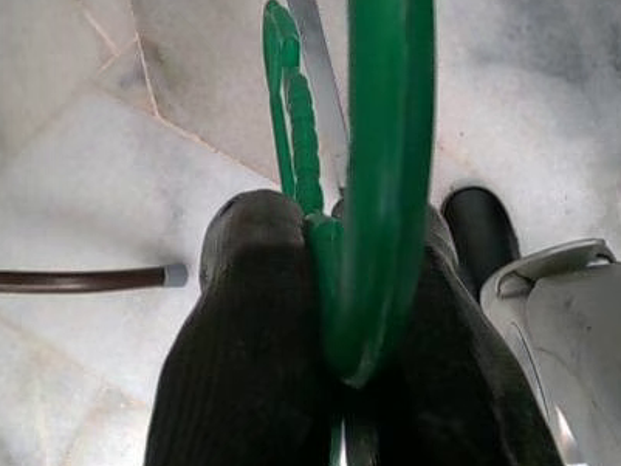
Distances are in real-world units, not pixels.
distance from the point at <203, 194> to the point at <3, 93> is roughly 10 in
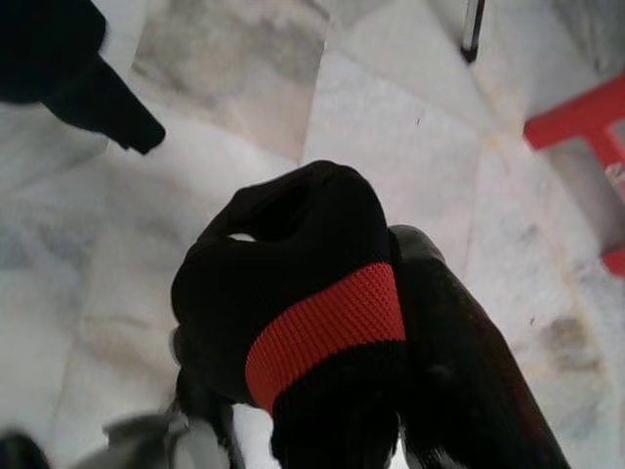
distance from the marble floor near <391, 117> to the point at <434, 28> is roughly 8 in
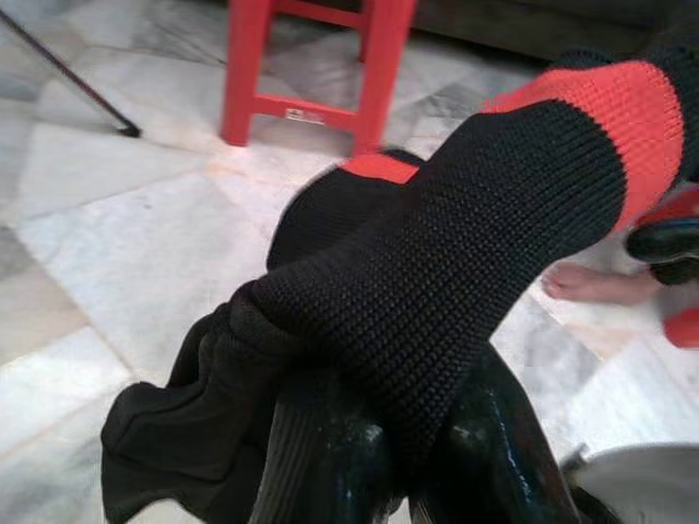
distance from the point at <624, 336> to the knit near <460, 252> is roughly 40 in
